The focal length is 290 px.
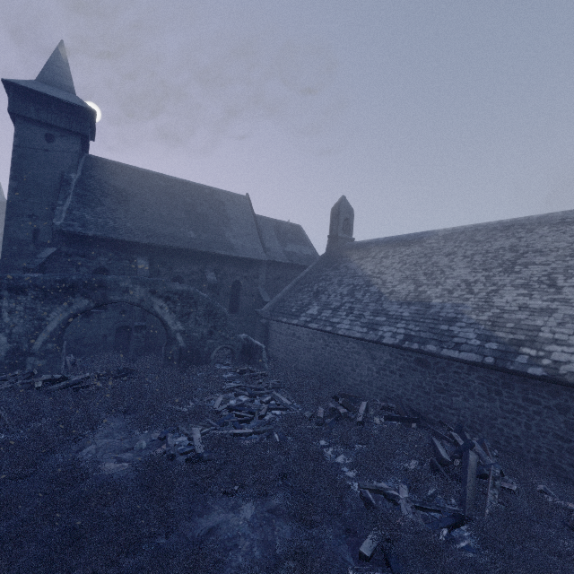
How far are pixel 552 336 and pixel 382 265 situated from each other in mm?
9468

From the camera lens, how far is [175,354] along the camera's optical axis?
15023mm

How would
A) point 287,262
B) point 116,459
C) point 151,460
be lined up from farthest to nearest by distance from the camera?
1. point 287,262
2. point 116,459
3. point 151,460

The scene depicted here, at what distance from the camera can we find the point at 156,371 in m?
14.7

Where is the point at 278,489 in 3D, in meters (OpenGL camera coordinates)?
(-0.20, -4.73, -6.71)

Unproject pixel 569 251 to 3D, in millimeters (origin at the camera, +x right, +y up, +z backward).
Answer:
(10657, 1339, -10844)

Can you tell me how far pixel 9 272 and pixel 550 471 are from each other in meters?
25.3

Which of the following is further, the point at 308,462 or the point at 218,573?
the point at 308,462

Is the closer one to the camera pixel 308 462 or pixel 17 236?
pixel 308 462

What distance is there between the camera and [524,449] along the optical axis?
811cm

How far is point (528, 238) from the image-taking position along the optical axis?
1267 cm

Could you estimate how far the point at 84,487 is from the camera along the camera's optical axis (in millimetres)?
5953

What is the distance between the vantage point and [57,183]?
58.2 ft

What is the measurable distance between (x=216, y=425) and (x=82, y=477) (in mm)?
3697

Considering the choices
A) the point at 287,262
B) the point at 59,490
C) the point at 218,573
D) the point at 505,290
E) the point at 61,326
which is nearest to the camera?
the point at 218,573

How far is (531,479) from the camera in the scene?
23.2 feet

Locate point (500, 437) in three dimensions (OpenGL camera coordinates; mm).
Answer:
(6384, -4502, -8602)

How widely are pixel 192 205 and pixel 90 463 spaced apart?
1865cm

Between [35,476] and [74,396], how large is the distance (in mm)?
4672

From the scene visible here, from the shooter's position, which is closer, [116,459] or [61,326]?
[116,459]

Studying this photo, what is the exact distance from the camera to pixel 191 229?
20703mm

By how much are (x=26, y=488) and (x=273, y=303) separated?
16.5 metres

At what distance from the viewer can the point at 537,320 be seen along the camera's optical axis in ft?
29.9
